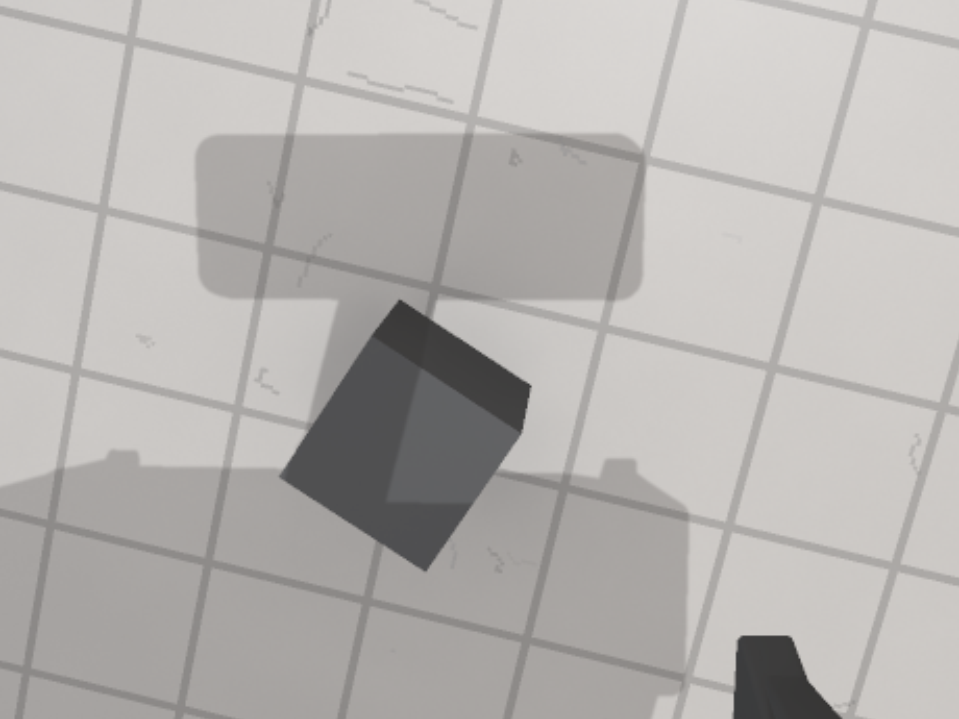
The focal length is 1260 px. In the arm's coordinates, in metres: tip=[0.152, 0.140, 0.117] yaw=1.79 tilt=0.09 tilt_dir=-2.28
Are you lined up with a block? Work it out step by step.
Block: at (411, 436)
Spot straight below the gripper: (428, 454)
Gap right in the picture ≈ -0.002 m
Gap up in the picture ≈ 0.003 m
Picture right, in the arm's axes = (cos(yaw), sin(yaw)) = (cos(1.79), sin(1.79)) = (-0.217, 0.976)
Picture up, in the arm's axes = (-sin(yaw), cos(yaw)) = (-0.976, -0.217)
Move = gap right * picture right + gap up * picture up = -0.002 * (-0.217, 0.976) + 0.003 * (-0.976, -0.217) = (-0.002, -0.003) m
New position = tip + move = (0.152, 0.140) + (-0.002, -0.003) = (0.150, 0.137) m
Distance to move = sqrt((-0.002)^2 + (-0.003)^2) = 0.004 m
Lined up (within 0.02 m)? 0.004 < 0.02, so yes
